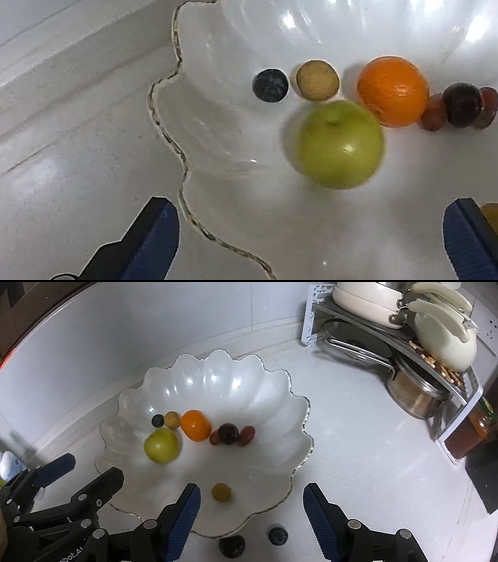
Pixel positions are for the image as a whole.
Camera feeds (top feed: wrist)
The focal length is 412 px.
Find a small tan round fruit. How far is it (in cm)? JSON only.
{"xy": [317, 80], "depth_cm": 26.9}
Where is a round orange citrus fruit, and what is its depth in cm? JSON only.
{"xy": [393, 90], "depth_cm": 23.9}
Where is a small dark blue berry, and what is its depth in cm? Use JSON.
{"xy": [269, 83], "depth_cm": 26.3}
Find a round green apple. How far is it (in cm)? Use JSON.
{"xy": [341, 143], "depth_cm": 20.9}
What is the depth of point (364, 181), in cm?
22.3
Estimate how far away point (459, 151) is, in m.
0.26
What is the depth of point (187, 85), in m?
0.22
